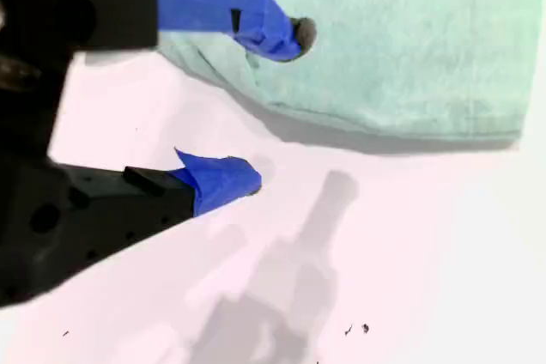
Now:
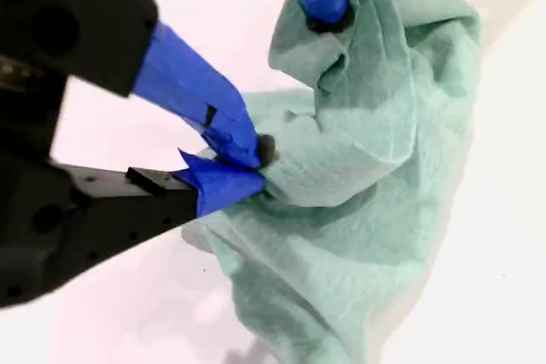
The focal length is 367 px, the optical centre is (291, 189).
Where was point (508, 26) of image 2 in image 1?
out of view
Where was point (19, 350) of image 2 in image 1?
out of view
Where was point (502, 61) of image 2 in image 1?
out of view
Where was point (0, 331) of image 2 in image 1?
out of view
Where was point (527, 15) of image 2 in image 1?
out of view
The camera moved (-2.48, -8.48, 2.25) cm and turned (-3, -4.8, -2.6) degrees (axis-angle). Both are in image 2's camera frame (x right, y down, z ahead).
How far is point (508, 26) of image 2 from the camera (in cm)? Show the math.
Match in image 1: out of view, so can't triangulate
Depth by eye ≈ 14.0 cm
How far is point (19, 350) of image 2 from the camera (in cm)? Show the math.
Match in image 1: out of view, so can't triangulate
Depth by eye ≈ 26.9 cm
